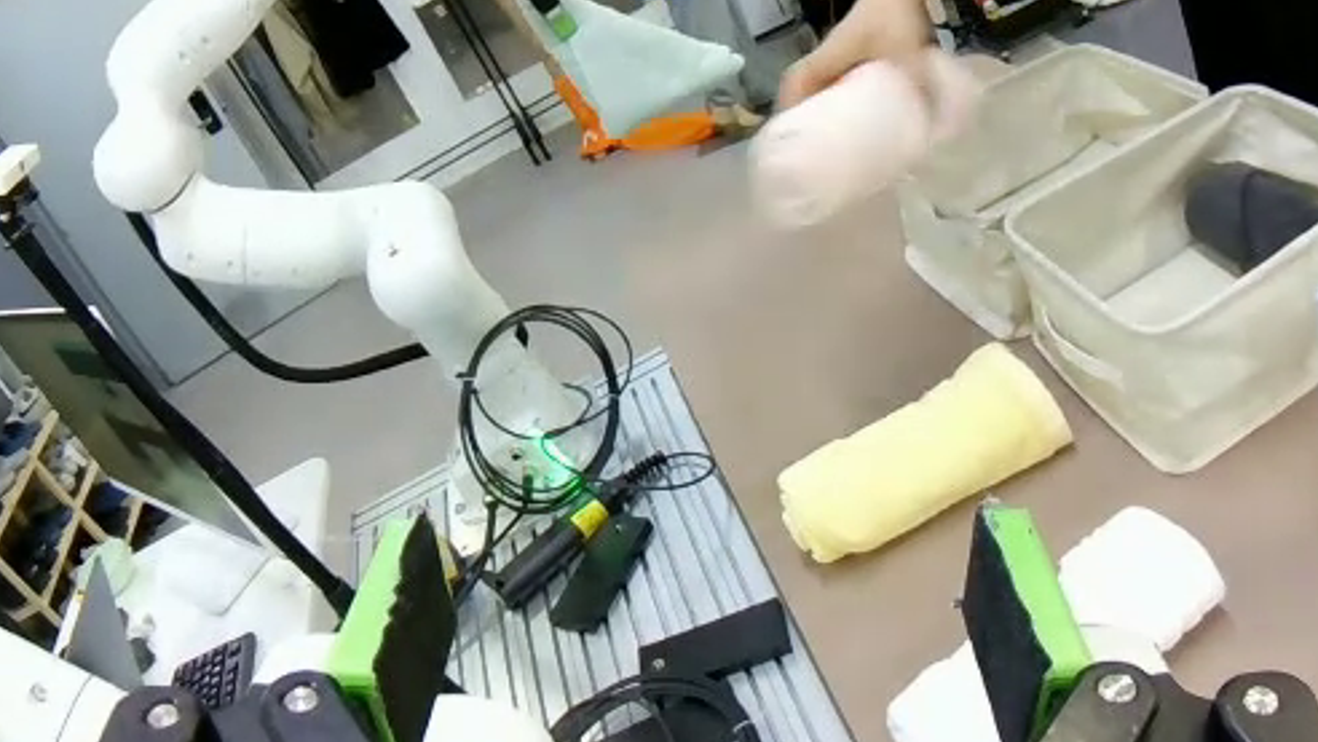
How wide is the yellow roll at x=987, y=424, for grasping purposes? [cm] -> Around 8.1 cm across.
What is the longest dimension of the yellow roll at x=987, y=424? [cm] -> Best guess, 21.6 cm.
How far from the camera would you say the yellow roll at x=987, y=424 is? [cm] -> Maybe 69.3 cm.
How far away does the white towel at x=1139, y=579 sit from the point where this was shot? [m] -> About 0.518 m from the camera.
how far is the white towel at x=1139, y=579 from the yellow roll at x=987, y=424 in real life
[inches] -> Roughly 7.7 in in a straight line.
